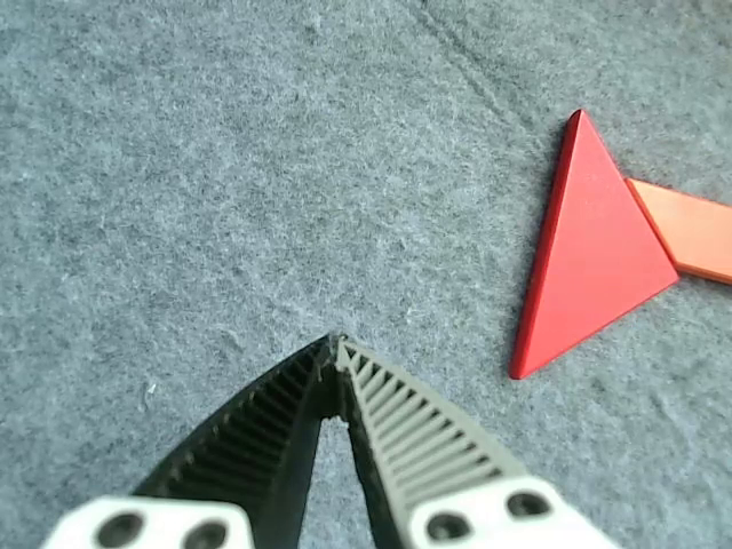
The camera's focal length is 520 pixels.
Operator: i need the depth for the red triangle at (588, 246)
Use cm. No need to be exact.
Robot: Close to 17 cm.
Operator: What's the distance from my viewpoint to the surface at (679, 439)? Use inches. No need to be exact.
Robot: Around 7 in.
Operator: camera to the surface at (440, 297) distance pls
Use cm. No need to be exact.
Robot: 17 cm.
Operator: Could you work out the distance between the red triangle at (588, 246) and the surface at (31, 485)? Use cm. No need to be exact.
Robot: Straight line: 19 cm.
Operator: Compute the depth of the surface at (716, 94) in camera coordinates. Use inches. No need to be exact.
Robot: 8 in, roughly.
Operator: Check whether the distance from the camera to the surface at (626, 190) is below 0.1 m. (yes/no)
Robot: no
